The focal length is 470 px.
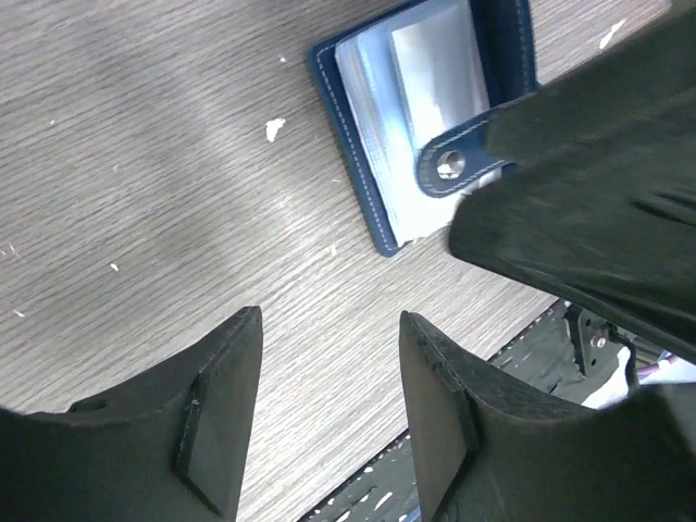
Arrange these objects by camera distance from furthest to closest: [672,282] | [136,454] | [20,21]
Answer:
[20,21], [672,282], [136,454]

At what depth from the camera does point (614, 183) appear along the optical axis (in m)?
0.081

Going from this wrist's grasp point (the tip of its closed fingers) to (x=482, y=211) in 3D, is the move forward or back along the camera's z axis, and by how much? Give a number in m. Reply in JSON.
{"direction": "back", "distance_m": 0.057}

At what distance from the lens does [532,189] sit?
0.284 ft

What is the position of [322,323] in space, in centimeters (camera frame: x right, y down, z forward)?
(-1.3, 3.1, 23.2)

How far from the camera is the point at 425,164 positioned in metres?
0.156

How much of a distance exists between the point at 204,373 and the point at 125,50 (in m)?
0.126

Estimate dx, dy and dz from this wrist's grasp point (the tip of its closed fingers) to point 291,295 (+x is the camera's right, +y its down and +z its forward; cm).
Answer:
(-1.9, -0.3, 6.9)

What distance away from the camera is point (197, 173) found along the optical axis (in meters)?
0.182

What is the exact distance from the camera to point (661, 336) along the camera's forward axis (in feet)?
0.283

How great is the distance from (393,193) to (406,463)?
0.173m

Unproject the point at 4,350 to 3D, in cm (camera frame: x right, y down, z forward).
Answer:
(-12.1, 3.2, 16.1)

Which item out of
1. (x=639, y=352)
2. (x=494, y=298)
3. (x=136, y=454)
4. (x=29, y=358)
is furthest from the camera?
(x=639, y=352)

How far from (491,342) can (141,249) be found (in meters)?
0.221

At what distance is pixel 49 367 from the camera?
17.0cm

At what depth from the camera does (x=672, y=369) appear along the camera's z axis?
429mm

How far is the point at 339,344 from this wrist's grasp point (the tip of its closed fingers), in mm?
95

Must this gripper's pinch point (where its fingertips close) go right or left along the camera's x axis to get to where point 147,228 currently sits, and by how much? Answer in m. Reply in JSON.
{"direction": "left", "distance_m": 0.070}

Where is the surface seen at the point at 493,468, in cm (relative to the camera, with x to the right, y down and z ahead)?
(1.9, 2.7, 6.1)

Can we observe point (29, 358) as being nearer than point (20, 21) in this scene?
No

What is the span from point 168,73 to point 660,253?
161 millimetres

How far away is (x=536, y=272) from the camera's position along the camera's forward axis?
0.094 metres

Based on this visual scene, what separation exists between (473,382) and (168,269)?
0.451 feet

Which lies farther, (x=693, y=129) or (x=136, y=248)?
(x=136, y=248)

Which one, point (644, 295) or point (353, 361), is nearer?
point (644, 295)

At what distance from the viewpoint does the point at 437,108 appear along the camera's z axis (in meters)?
0.215

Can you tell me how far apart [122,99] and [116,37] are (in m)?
0.020
